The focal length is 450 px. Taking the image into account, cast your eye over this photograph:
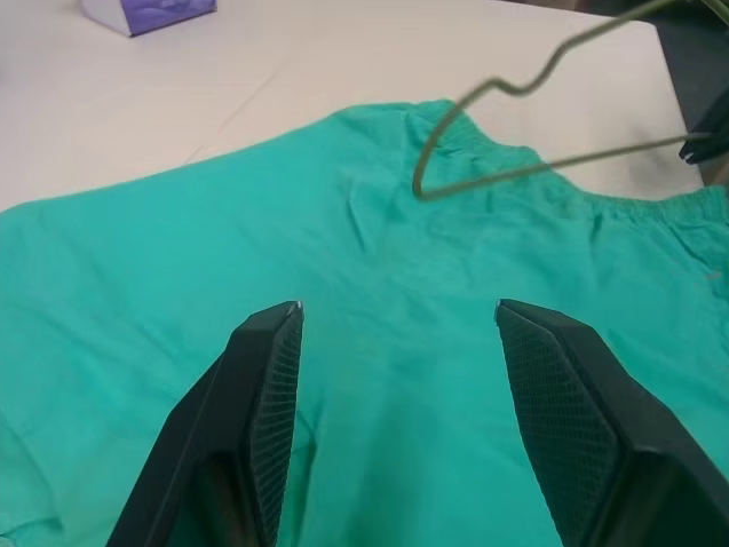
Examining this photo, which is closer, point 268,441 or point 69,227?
point 268,441

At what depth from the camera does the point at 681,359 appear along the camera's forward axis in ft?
0.77

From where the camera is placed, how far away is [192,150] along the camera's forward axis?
1.109ft

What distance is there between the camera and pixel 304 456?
18.6 cm

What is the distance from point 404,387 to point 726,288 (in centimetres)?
20.9

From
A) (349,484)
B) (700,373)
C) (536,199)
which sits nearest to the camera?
(349,484)

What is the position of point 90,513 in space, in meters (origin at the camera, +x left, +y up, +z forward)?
(0.097, -0.085, 0.158)

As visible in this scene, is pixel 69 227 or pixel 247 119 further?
pixel 247 119

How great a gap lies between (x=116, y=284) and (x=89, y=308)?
0.02m

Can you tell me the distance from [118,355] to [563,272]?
0.24 meters

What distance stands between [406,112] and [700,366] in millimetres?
249

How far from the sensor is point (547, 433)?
0.08 meters

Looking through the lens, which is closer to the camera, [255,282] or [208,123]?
[255,282]

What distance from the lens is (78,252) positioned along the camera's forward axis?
0.24 m

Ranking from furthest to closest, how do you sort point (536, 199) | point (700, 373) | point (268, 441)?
point (536, 199)
point (700, 373)
point (268, 441)

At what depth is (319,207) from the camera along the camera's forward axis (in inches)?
11.01

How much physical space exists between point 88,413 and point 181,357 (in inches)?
1.69

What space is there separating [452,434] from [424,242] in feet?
0.39

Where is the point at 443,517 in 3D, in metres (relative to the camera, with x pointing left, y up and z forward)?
(-0.030, -0.094, 0.173)

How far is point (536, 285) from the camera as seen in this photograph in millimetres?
255

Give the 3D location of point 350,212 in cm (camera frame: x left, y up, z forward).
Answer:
(0.9, 3.8, 28.0)

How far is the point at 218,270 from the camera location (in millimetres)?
244

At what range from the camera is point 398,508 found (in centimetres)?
17.3
